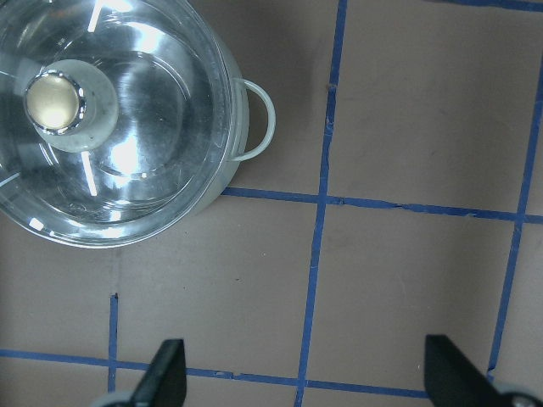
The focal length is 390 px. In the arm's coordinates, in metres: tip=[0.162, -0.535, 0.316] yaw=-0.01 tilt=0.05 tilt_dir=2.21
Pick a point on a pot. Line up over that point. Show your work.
Pot: at (103, 76)
Where the gripper would land: (291, 231)
Gap right in the picture ≈ -0.143 m
Gap up in the picture ≈ 0.148 m
Picture right, in the arm's axes = (cos(yaw), sin(yaw)) = (cos(-0.01), sin(-0.01)) = (1.000, -0.010)
Picture up, in the arm's axes = (-sin(yaw), cos(yaw)) = (0.010, 1.000)
Move = gap right × picture right + gap up × picture up = -0.143 × (1.000, -0.010) + 0.148 × (0.010, 1.000) = (-0.142, 0.149) m
Goal = tip + move = (0.162, -0.535) + (-0.142, 0.149) = (0.020, -0.386) m
Length of the move = √((-0.142)² + 0.149²) = 0.206 m
Lined up before moving (within 0.02 m)? 0.206 ≥ 0.02, so no
